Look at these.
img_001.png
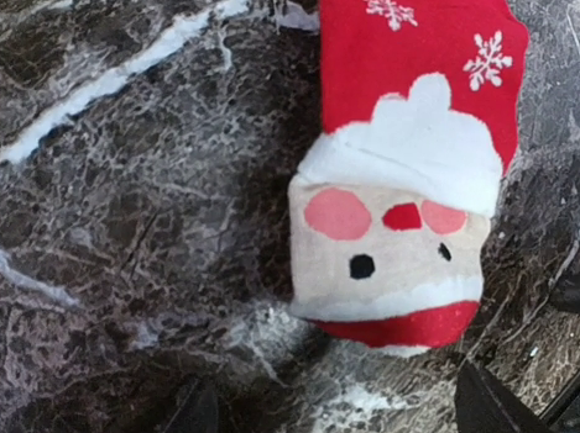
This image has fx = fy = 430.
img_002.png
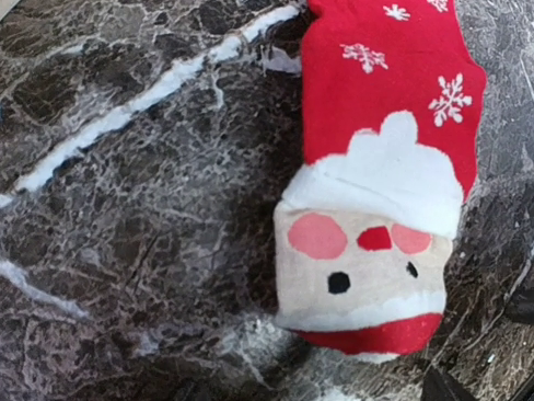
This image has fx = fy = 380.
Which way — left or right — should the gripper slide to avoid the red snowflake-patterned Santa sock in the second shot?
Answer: left
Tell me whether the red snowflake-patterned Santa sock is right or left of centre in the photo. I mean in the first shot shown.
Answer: right
